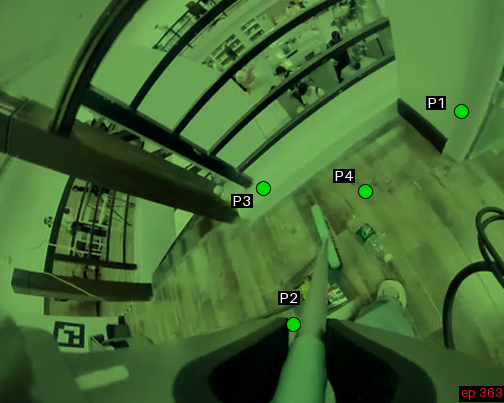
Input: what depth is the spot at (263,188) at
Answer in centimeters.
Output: 102.6 centimeters
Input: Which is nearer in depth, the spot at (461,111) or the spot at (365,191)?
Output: the spot at (461,111)
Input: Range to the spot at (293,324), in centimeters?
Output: 76.2 centimeters
